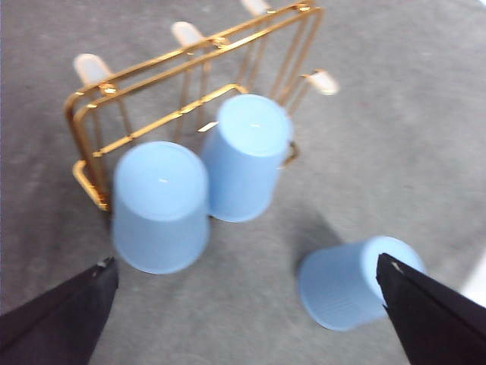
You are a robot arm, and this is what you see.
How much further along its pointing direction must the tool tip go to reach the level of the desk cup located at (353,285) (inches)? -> 5.4
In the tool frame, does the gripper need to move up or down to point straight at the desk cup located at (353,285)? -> down
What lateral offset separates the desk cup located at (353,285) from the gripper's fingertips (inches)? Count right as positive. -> 3.4
